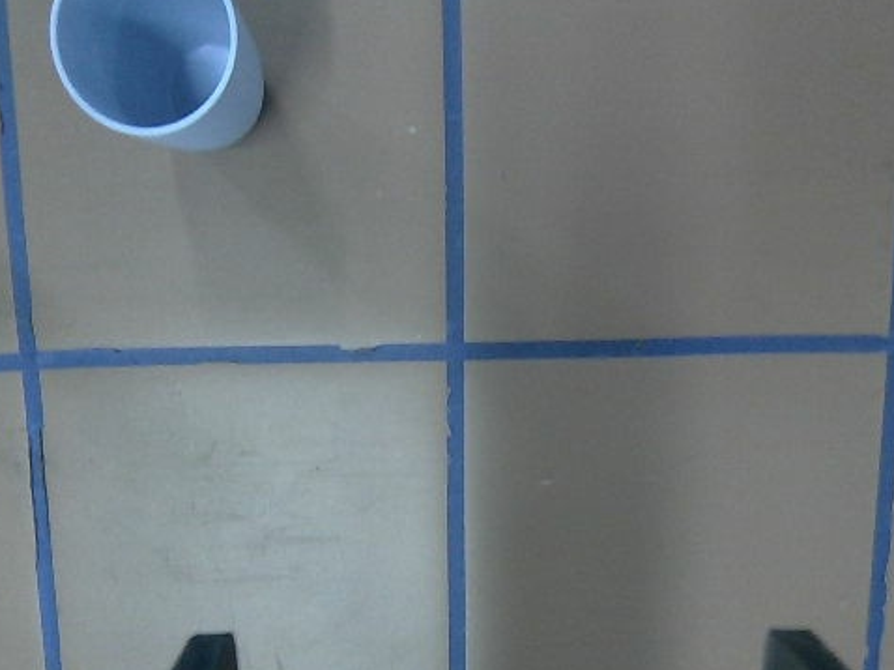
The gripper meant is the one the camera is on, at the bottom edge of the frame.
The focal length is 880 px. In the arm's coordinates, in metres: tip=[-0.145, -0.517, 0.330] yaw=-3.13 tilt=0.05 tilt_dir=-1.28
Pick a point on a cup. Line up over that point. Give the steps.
Cup: pixel (161, 64)
Where the gripper would land: (480, 415)
Gap right in the image ≈ -0.162 m
Gap up in the image ≈ 0.187 m
Image right, in the arm's axes = (cos(yaw), sin(yaw)) = (cos(-3.13), sin(-3.13)) = (-1.000, -0.012)
Image up, in the arm's axes = (-sin(yaw), cos(yaw)) = (0.012, -1.000)
Move = gap right · image right + gap up · image up = -0.162 · (-1.000, -0.012) + 0.187 · (0.012, -1.000) = (0.164, -0.185) m
Target = tip + move = (-0.145, -0.517) + (0.164, -0.185) = (0.019, -0.702) m
Distance to move = √(0.164² + (-0.185)²) = 0.247 m
Lined up to begin with (within 0.02 m)? 0.247 ≥ 0.02, so no
